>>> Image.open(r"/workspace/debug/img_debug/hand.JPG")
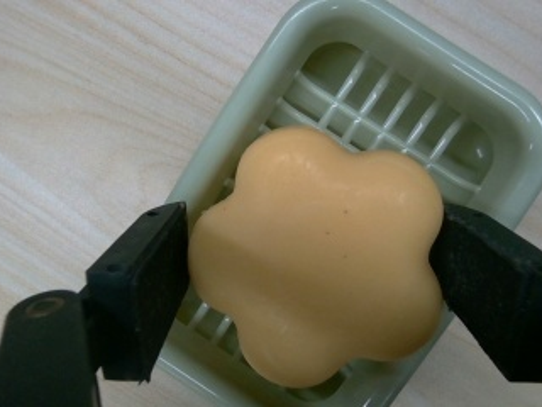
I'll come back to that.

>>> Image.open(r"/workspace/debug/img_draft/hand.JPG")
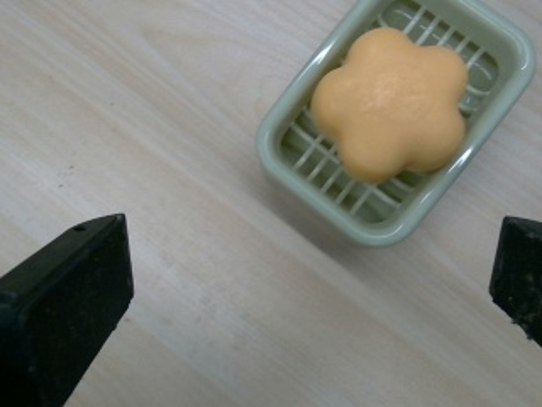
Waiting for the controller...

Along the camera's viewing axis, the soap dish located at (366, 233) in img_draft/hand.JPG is 163 millimeters out.
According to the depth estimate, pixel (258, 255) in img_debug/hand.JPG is 73 millimeters from the camera.
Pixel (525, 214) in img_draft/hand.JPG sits 189 millimeters from the camera.
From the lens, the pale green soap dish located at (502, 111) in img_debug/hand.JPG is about 101 millimeters away.
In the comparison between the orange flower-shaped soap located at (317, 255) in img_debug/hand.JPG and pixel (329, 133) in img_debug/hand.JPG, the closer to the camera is the orange flower-shaped soap located at (317, 255) in img_debug/hand.JPG.
